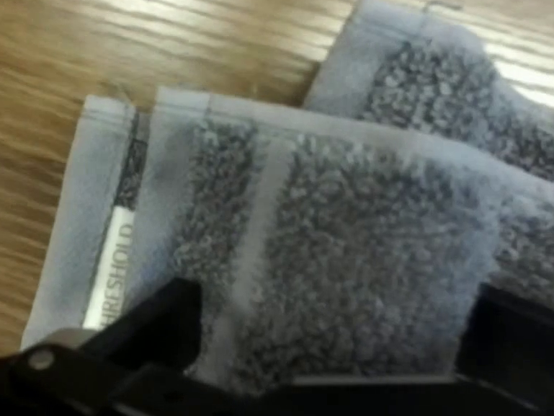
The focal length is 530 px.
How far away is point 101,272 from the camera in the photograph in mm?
155

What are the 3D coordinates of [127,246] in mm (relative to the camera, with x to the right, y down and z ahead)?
(-45, 12, 154)

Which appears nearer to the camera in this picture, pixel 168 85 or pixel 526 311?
pixel 526 311

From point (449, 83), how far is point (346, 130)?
32 millimetres

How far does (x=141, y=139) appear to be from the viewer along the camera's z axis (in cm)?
15.3

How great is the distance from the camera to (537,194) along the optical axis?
0.149 metres

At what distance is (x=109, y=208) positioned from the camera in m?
0.154

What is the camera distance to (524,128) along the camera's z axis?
0.153 m

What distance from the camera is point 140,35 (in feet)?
0.512

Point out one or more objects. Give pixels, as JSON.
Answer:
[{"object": "towel", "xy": [353, 233]}]

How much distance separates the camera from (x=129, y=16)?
15.6cm

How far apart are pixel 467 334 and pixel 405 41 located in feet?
0.255

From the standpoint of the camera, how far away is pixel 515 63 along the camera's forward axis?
0.525ft

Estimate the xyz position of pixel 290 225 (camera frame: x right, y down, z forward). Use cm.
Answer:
(0.3, 0.4, 13.8)

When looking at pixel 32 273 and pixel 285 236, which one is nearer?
pixel 285 236

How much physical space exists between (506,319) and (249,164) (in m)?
0.074

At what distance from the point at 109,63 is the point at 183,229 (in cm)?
5.7
